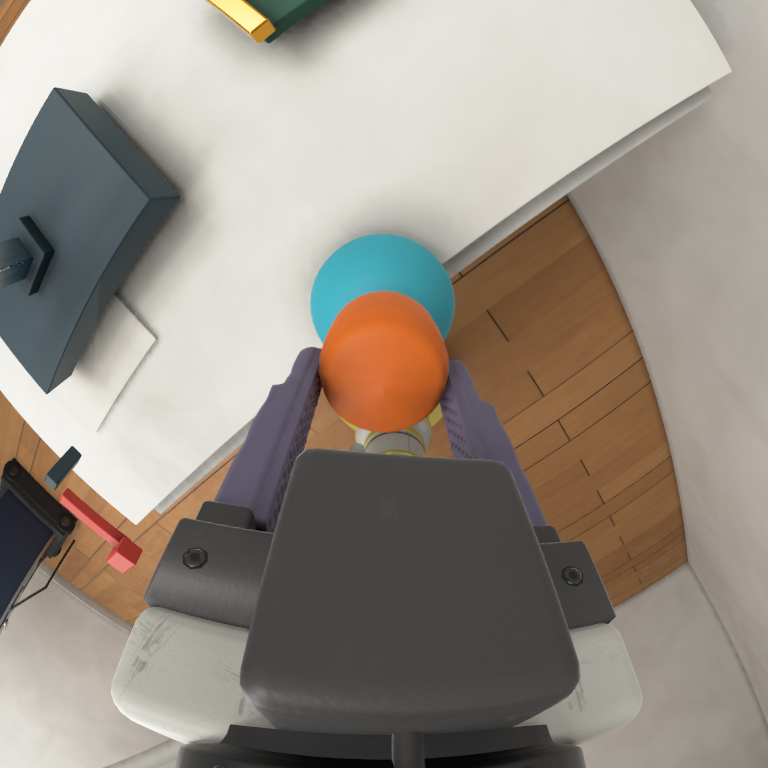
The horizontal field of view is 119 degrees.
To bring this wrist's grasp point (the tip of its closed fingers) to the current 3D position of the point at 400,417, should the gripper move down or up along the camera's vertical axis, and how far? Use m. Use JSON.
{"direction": "down", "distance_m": 0.020}

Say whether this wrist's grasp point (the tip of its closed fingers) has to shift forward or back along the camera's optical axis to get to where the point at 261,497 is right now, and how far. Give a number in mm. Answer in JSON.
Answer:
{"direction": "back", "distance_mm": 87}

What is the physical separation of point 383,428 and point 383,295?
56mm

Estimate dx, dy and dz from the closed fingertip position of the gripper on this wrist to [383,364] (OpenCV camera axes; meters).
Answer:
(0.001, -0.001, -0.036)

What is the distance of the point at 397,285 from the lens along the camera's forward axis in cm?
21.3

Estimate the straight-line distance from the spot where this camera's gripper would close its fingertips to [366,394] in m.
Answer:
0.033

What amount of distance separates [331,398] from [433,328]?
48 mm

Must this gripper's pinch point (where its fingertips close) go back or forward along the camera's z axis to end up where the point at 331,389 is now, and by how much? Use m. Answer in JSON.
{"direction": "back", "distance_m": 0.028}

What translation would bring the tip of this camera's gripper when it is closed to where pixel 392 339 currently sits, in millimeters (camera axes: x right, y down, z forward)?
(4, -9, -38)

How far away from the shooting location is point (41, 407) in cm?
33.9

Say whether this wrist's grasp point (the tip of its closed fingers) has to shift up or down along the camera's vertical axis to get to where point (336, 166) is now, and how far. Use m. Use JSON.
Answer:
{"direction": "up", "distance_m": 0.154}

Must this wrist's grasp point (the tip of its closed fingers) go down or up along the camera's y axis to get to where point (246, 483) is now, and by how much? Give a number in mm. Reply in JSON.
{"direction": "down", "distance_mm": 31}

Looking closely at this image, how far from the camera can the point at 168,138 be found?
0.217 meters

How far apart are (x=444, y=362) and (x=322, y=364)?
0.047 m

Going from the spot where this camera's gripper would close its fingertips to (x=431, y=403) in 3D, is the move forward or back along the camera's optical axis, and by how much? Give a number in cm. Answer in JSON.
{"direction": "back", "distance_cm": 2.5}

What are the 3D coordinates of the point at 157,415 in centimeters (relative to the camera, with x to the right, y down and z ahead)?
(-24.1, 3.3, 34.1)

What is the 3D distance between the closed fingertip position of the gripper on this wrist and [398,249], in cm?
9.6

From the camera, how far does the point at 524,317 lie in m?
1.154

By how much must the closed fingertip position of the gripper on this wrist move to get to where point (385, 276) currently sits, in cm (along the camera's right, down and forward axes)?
(0.2, -5.7, 4.4)

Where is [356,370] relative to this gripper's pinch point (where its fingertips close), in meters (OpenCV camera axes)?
(-0.009, 0.002, -0.034)
